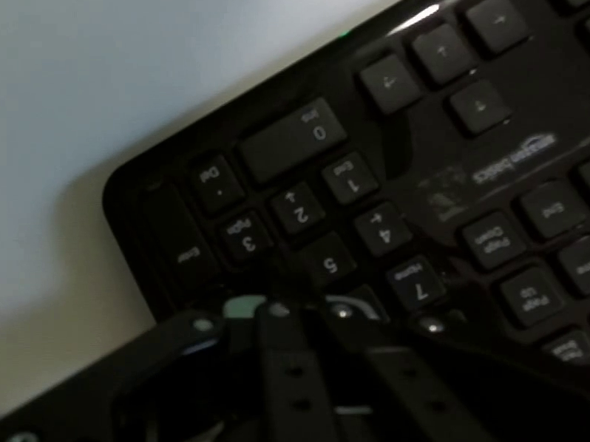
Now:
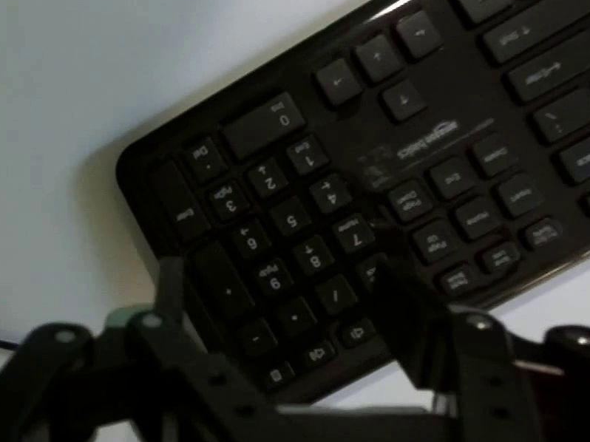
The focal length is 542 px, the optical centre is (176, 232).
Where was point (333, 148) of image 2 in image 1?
[383, 169]
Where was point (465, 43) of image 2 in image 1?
[560, 32]
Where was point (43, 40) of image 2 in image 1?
[21, 41]
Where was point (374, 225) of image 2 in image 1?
[444, 276]
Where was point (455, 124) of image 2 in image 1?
[552, 138]
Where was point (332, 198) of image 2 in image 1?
[385, 235]
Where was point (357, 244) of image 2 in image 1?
[421, 298]
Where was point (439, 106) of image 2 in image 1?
[529, 113]
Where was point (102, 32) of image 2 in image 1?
[92, 30]
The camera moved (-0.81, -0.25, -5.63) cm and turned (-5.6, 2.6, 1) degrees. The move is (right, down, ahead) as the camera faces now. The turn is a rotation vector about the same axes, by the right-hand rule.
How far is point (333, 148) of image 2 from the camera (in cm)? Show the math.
Match in image 1: (383, 169)
Lens distortion: small
Corrected for the turn = (383, 169) rotated by (5.6, -2.6, -1) degrees = (357, 113)
Shift in y = 113 - 148 = -35 px
Pixels from centre = 113 - 232 = -119 px
Depth = (focal length * move down - pixels from centre * move ahead) / shift = (542 * (-0.25) - (-119) * (-5.63)) / (-35) = (-135.5 - 669.97) / (-35) = -805.47 / (-35) = 23.0 cm
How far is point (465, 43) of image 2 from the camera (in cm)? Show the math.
Match in image 1: (560, 32)
Lens distortion: small
Corrected for the turn = (560, 32) rotated by (5.6, -2.6, -1) degrees = (535, -30)
Shift in y = -30 - 43 = -73 px
Pixels from centre = -30 - 232 = -262 px
Depth = (focal length * move down - pixels from centre * move ahead) / shift = (542 * (-0.25) - (-262) * (-5.63)) / (-73) = (-135.5 - 1475.06) / (-73) = -1610.56 / (-73) = 22.1 cm
